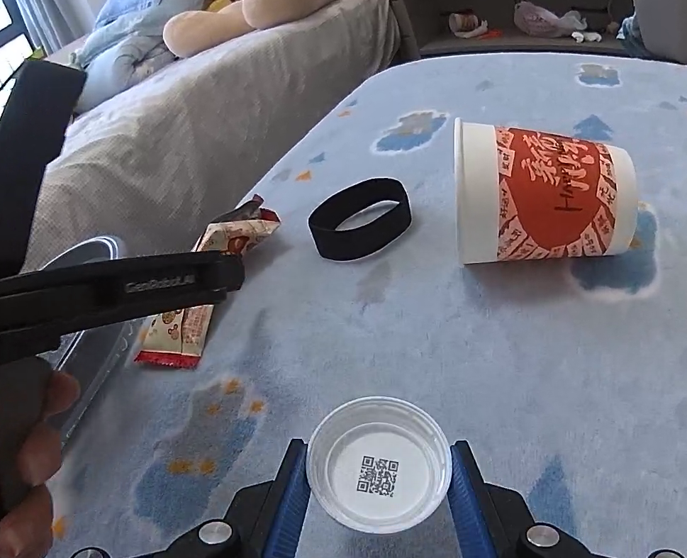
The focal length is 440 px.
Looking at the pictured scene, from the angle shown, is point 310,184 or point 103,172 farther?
point 103,172

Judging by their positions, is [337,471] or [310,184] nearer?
[337,471]

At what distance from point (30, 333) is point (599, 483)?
184 millimetres

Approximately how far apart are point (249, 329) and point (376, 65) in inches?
51.77

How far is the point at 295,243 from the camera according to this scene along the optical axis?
27.6cm

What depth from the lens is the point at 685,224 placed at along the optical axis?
18.5 cm

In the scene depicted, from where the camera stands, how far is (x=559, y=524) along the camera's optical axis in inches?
4.33

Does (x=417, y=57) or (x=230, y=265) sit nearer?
(x=230, y=265)

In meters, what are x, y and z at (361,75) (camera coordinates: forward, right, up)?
(1.245, 0.045, 0.633)

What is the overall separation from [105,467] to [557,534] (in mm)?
213

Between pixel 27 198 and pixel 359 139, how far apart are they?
0.299 m

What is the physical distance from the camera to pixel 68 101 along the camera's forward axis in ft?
0.396

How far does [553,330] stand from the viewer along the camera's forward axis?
16.7 centimetres

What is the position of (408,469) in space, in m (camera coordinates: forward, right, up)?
(0.113, 0.018, -0.053)

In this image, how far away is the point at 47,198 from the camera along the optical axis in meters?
0.550

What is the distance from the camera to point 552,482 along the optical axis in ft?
0.399

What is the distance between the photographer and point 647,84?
0.334 meters

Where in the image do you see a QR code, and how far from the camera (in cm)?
(379, 473), 11.3 cm
